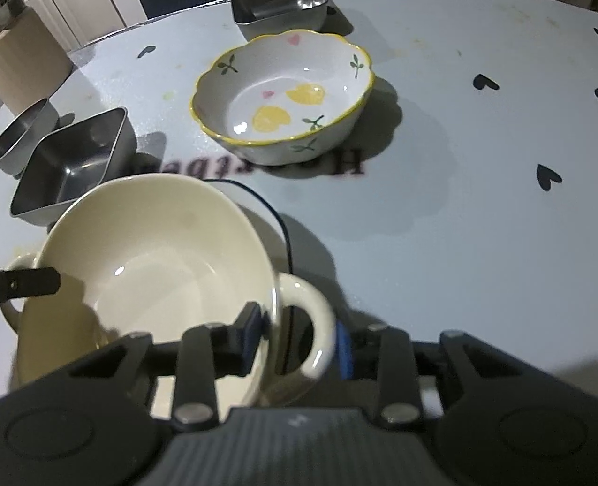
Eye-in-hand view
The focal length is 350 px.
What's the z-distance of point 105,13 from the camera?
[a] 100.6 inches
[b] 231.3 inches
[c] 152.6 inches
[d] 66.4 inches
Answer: d
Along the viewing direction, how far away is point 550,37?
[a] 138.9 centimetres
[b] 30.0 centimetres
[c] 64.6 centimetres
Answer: b
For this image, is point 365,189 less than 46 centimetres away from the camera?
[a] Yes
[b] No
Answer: a
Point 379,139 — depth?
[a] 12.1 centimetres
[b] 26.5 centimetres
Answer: b
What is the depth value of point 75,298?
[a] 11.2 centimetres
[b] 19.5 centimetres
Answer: b
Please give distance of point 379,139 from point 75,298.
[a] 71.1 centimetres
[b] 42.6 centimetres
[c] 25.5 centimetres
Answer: c
